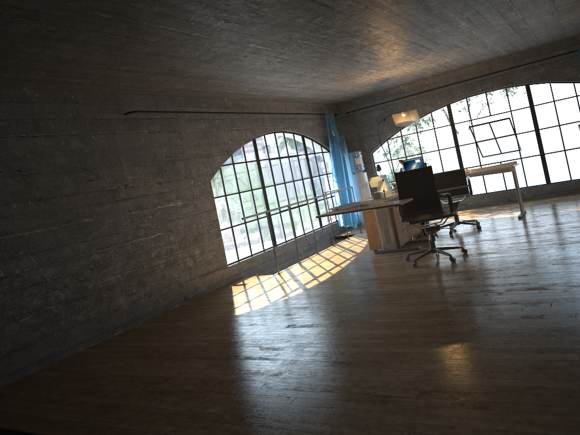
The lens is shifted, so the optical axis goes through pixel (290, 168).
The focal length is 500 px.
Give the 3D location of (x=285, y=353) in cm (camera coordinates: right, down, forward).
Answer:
(-3, 128, 348)

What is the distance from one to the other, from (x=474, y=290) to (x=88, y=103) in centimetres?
416

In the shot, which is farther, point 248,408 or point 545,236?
point 545,236

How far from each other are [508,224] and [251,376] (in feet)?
15.7

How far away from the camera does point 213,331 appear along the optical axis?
4.43 metres

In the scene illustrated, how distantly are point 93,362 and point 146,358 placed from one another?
1.79 ft

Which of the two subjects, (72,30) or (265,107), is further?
(265,107)

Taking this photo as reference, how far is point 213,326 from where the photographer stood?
4585 mm

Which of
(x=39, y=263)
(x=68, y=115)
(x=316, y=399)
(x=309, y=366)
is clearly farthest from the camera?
(x=68, y=115)

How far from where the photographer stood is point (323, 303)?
4.60 m

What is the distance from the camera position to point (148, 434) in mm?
2657

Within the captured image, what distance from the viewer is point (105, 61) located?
14.4ft

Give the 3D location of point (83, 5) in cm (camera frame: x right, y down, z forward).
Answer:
(-131, -103, 316)

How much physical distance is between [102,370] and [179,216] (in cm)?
235

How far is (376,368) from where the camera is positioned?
9.53ft

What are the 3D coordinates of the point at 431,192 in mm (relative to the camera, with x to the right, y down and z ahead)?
(1624, 274, 5721)

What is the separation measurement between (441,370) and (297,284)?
3038 millimetres

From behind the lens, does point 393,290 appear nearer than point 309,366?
No

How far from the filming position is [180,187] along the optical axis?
617cm

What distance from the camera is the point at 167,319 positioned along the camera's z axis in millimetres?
5235

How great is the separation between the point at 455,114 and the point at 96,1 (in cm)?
2224

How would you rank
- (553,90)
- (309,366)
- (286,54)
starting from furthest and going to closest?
(553,90)
(286,54)
(309,366)

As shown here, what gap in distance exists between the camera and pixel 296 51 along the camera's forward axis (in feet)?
17.7
